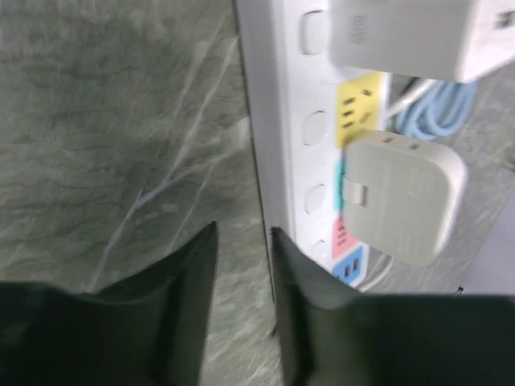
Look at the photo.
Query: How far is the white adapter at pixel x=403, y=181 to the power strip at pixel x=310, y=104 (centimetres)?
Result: 5.8 cm.
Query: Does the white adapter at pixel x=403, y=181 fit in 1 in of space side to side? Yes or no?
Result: No.
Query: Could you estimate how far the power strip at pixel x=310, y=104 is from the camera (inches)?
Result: 5.6 in.
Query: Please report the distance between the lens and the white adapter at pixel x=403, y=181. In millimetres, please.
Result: 151 mm.
